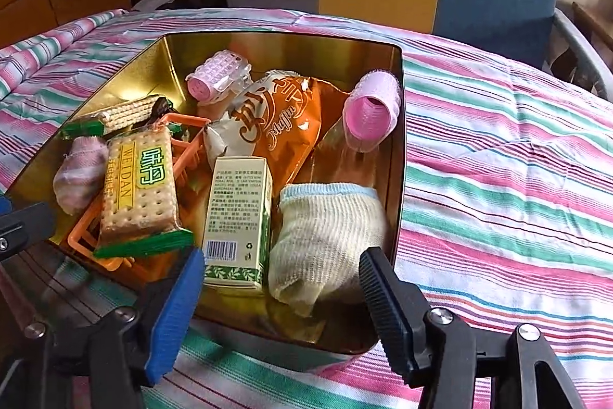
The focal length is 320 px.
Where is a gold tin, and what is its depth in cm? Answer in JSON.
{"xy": [288, 345], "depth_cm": 11.6}
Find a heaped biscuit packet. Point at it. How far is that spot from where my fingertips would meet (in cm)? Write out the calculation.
Where the fingertips would meet: at (283, 256), depth: about 12.9 cm
Heaped biscuit packet: at (277, 120), depth: about 20.9 cm
Forward = object depth - fingertip depth = 20.9 - 12.9 = 8.0 cm
Right of the fingertips: about -0.3 cm
Down from the fingertips: about -6.8 cm
Straight-line distance = sqrt(forward^2 + right^2 + down^2) = sqrt(8.0^2 + (-0.3)^2 + (-6.8)^2) = 10.5 cm
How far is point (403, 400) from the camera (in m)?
0.127
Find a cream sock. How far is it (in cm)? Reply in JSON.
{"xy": [329, 223], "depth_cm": 15.9}
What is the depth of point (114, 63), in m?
0.439
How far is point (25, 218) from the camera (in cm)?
11.4
